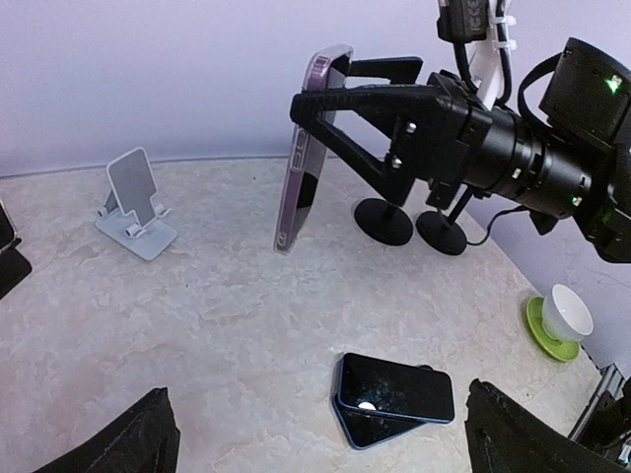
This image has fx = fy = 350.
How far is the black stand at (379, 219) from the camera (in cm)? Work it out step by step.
True size: about 11.1 cm
Opposite edges: (356, 208), (411, 236)
Size in the image = sqrt((411 - 356)^2 + (236 - 208)^2) = 62 px
Distance from the camera = focal length * true size / size in the image = 350 * 11.1 / 62 = 62.7 cm
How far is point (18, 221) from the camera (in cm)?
36.5
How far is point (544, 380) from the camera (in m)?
0.453
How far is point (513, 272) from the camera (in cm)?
65.4
